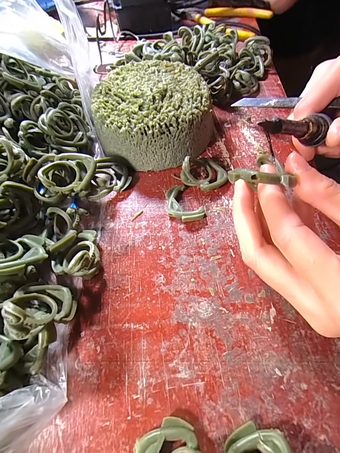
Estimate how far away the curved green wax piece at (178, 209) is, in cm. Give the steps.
Edges: (167, 210), (205, 210)
Actual size: about 3.0 cm
Apparent size = 205 - 167 = 38 px
Focal length: about 220 px
Distance from the camera = focal length * actual size / apparent size = 220 * 3.0 / 38 = 17.4 cm
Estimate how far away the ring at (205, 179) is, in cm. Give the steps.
Edges: (180, 173), (227, 173)
Actual size: about 3.9 cm
Apparent size = 227 - 180 = 47 px
Distance from the camera = focal length * actual size / apparent size = 220 * 3.9 / 47 = 18.3 cm
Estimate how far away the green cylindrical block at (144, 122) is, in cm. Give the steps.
Edges: (91, 113), (212, 113)
Actual size: about 11.0 cm
Apparent size = 212 - 91 = 121 px
Distance from the camera = focal length * actual size / apparent size = 220 * 11.0 / 121 = 20.0 cm
